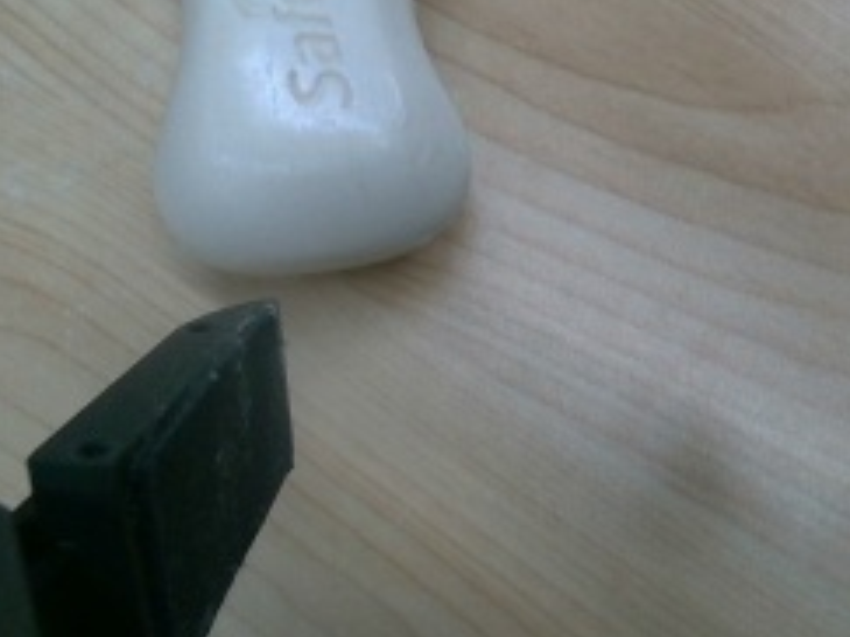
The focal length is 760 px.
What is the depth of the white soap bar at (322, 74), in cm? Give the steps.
Real size ≈ 4.1 cm
Edge pixels: (176, 80), (435, 71)
Size in the image = √((435 - 176)² + (80 - 71)²) = 259 px
Distance = focal length · real size / size in the image = 760 · 4.1 / 259 = 12.0 cm
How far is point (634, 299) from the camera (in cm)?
14.1
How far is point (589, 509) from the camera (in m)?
0.13
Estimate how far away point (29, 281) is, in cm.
13.7
